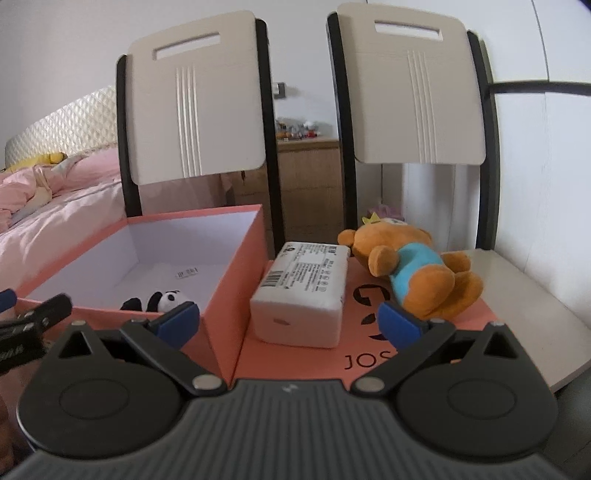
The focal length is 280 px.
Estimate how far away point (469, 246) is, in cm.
59.8
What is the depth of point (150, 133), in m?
0.474
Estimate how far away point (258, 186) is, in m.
0.936
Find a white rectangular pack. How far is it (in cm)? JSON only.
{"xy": [296, 305], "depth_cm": 24.2}
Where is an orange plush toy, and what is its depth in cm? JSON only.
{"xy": [431, 285], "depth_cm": 22.2}
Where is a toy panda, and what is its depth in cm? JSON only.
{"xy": [161, 302], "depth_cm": 30.8}
